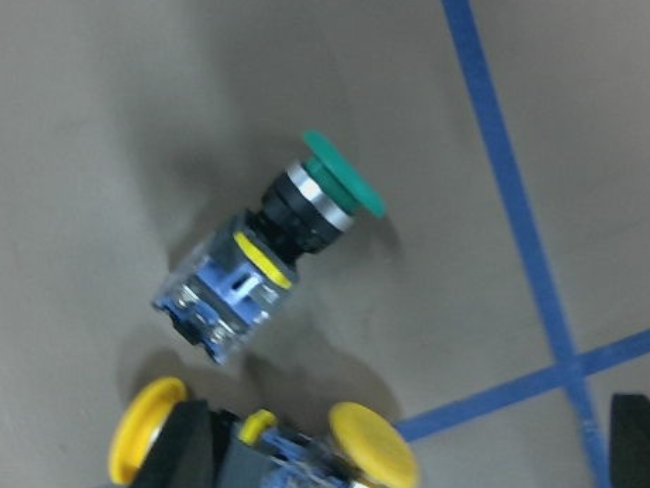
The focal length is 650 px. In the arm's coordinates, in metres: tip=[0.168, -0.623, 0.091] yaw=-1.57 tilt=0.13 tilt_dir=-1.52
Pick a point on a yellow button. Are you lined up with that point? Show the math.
Yellow button: pixel (367, 436)
Where the gripper would land: (357, 300)
Offset right in the image ~ -0.001 m
Offset up in the image ~ -0.042 m
Image right, in the arm's axes = (cos(yaw), sin(yaw)) = (cos(-1.57), sin(-1.57)) = (0.001, -1.000)
Image up, in the arm's axes = (-sin(yaw), cos(yaw)) = (1.000, 0.001)
Move = offset right * image right + offset up * image up = -0.001 * (0.001, -1.000) + (-0.042) * (1.000, 0.001) = (-0.042, 0.001) m
New position = tip + move = (0.168, -0.623) + (-0.042, 0.001) = (0.126, -0.622) m
Distance to move = sqrt((-0.042)**2 + 0.001**2) = 0.042 m
Lined up (within 0.02 m)? 0.042 >= 0.02, so no
